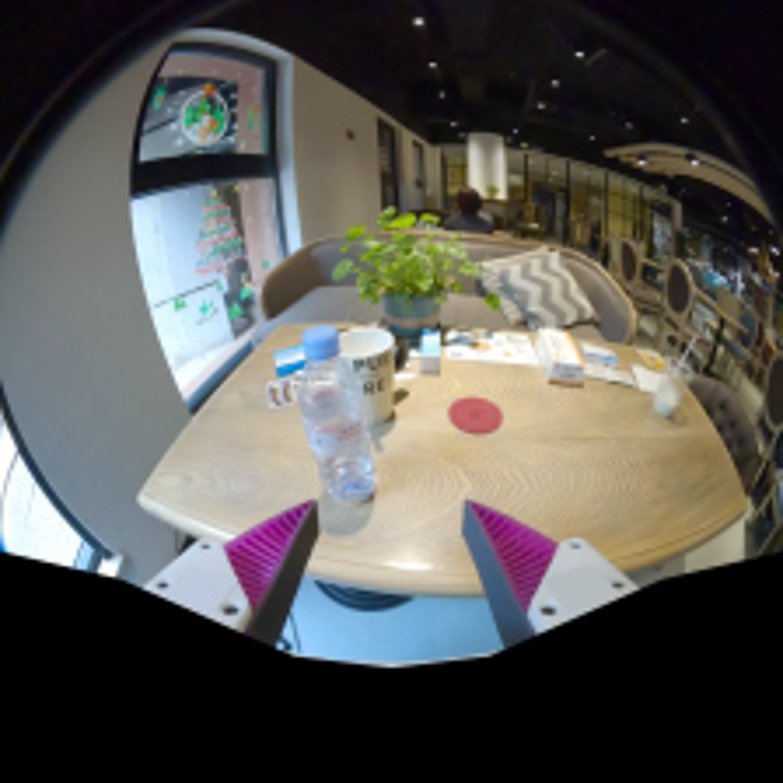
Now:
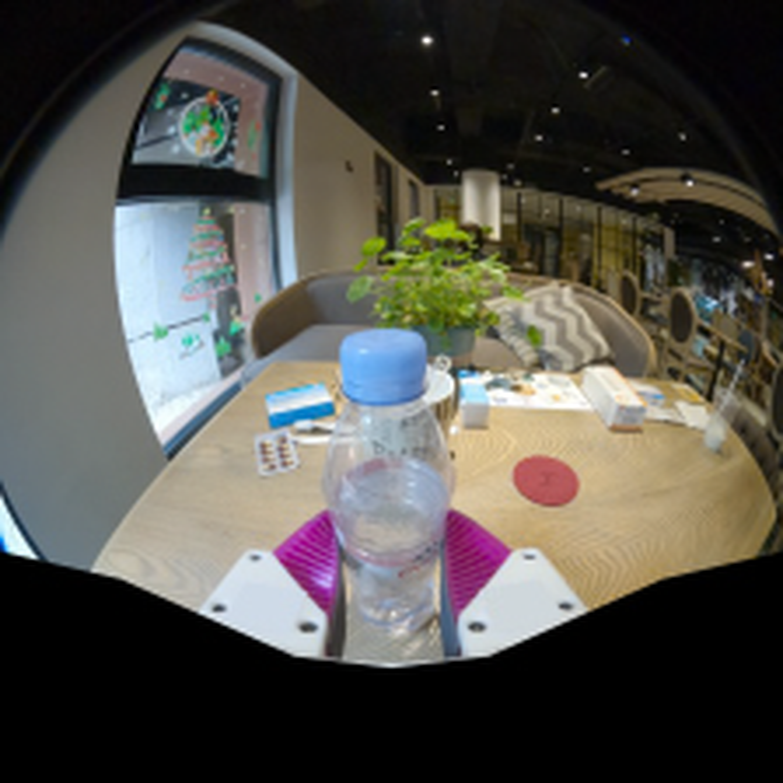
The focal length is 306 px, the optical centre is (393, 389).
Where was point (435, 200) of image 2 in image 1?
[441, 160]
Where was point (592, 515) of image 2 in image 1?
[507, 445]
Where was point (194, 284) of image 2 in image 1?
[206, 259]
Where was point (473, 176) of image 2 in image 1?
[478, 138]
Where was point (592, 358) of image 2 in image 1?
[575, 320]
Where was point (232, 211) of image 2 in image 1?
[237, 189]
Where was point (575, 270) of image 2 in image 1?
[582, 232]
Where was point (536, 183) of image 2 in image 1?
[542, 147]
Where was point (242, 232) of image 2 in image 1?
[249, 206]
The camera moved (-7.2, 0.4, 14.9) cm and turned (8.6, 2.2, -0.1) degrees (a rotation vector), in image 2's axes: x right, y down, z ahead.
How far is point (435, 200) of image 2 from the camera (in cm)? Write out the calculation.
Match in image 1: (441, 160)
Lens distortion: too large to triangulate
Depth ≈ 536.3 cm
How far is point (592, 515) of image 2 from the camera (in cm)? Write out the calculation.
Match in image 1: (507, 445)
Lens distortion: too large to triangulate
Depth ≈ 26.7 cm
